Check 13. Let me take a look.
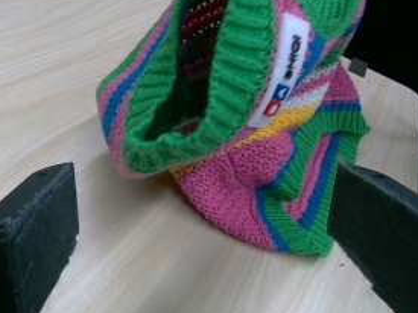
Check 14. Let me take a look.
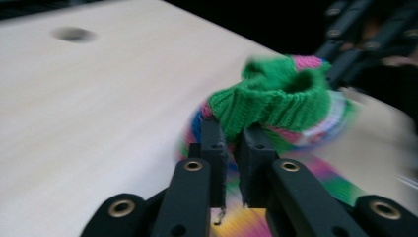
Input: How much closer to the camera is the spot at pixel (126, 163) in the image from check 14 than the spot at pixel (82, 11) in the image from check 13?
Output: 11.9cm
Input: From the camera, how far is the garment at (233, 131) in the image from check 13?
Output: 11.3cm
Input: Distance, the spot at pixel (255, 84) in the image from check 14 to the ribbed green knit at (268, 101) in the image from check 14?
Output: 1.7cm
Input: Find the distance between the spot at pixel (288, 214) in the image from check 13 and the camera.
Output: 20.2cm
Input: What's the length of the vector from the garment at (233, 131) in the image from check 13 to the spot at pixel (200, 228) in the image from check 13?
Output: 8.8cm
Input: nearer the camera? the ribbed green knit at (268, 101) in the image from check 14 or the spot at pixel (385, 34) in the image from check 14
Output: the ribbed green knit at (268, 101) in the image from check 14
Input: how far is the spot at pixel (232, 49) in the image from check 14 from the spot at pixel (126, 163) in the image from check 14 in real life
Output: 29.8cm
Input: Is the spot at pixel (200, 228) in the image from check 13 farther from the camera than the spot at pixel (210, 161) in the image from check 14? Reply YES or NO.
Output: YES
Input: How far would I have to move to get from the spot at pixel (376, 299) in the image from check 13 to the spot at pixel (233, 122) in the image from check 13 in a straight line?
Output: 14.4cm
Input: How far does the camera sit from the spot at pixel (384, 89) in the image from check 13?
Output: 41.2cm
